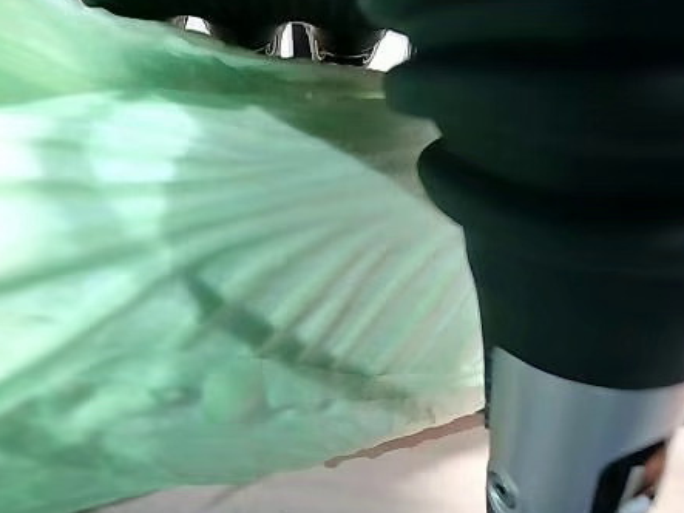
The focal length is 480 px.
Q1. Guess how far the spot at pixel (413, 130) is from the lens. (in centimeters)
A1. 12.2 centimeters.

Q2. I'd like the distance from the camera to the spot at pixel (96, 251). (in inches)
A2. 4.6 inches.

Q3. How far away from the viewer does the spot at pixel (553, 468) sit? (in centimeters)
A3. 6.9 centimeters.

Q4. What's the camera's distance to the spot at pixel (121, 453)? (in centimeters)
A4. 11.0 centimeters.

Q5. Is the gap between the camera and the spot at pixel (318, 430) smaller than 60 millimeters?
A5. No.

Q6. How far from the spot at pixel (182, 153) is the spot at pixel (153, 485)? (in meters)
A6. 0.085 meters.

